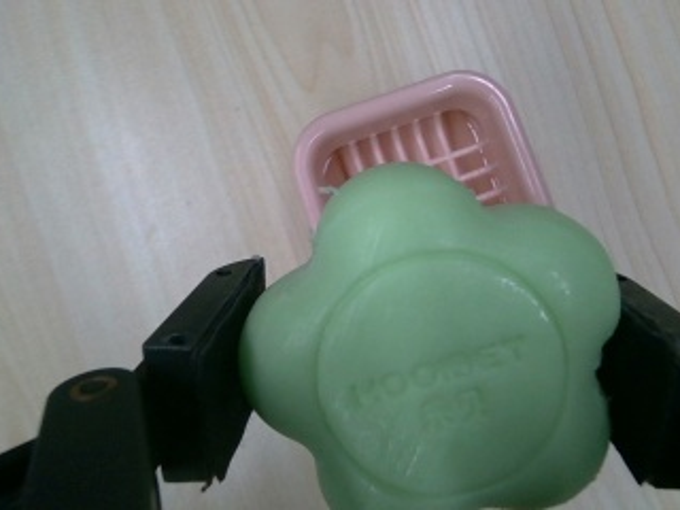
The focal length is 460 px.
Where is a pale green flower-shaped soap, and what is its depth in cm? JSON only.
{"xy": [426, 338], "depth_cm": 6.7}
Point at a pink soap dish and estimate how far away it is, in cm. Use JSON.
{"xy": [445, 124], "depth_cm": 17.7}
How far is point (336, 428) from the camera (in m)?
0.069
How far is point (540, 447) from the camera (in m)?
0.070
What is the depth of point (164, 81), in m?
0.200
